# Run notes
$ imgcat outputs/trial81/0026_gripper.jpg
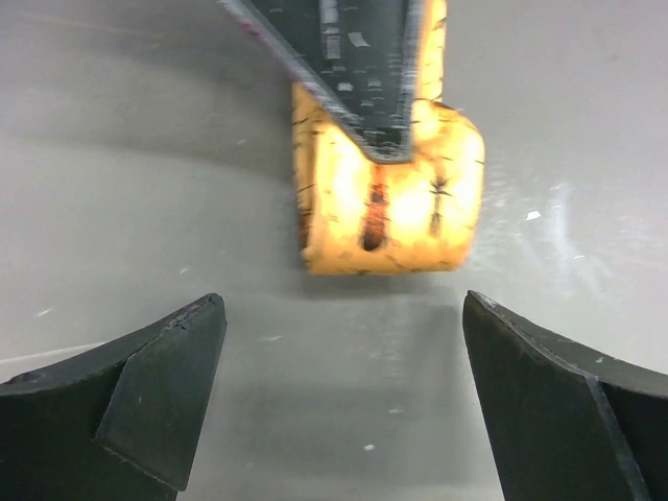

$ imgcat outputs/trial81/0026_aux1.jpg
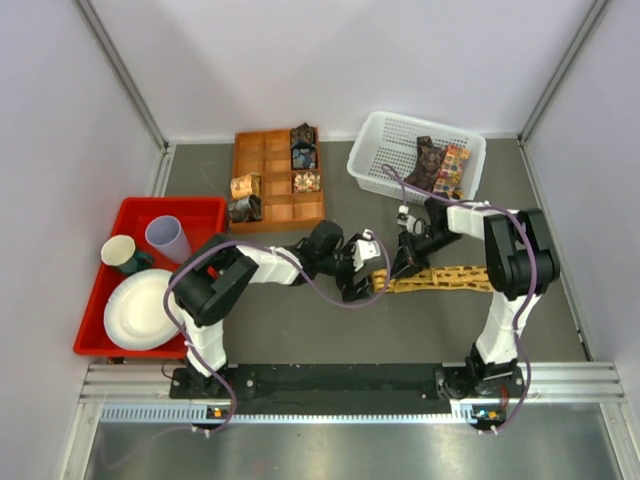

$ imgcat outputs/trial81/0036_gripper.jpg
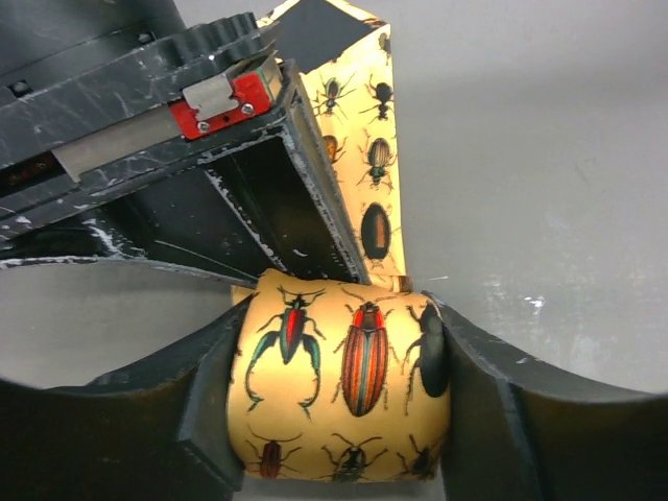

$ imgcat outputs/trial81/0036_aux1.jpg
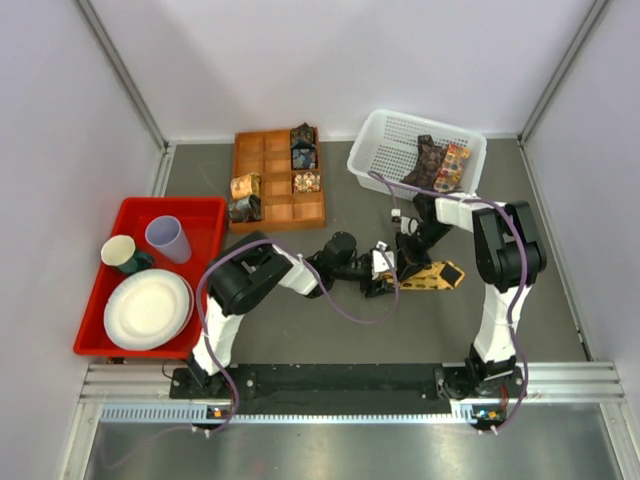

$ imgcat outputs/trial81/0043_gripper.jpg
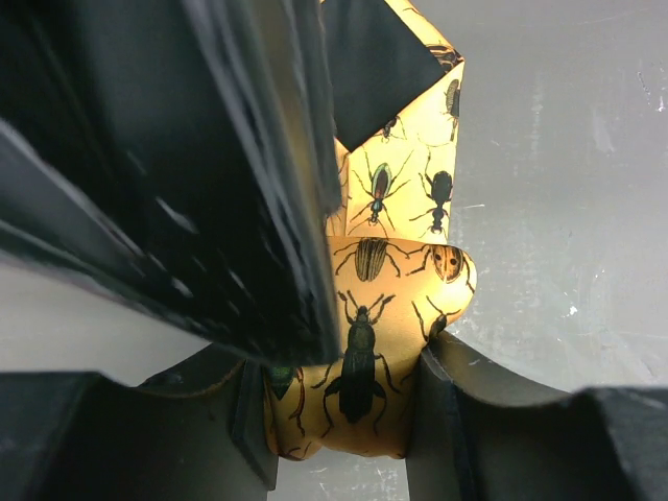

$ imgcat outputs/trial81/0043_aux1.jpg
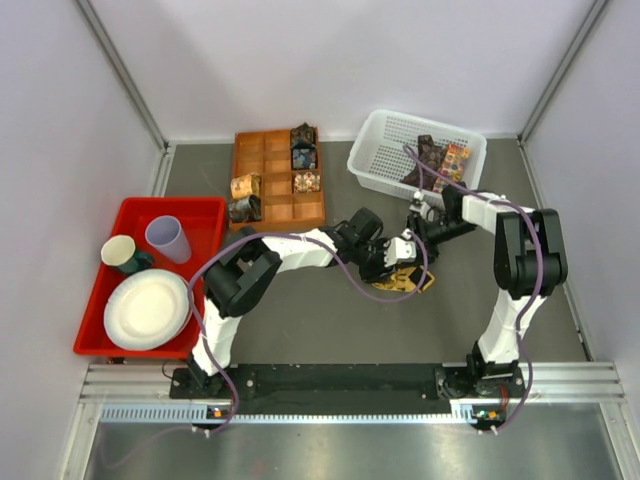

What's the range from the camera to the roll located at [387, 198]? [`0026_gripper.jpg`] 12.5 centimetres.
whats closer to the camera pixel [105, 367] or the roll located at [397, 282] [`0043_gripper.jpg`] The roll located at [397, 282].
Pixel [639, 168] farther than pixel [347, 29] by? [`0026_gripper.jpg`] 6.2 centimetres.
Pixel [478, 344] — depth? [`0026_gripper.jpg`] 13.1 centimetres.
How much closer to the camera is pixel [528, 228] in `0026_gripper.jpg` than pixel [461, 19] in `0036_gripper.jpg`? 4.6 centimetres.
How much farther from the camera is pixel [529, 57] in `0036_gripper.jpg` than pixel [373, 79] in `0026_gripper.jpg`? 8.0 centimetres.
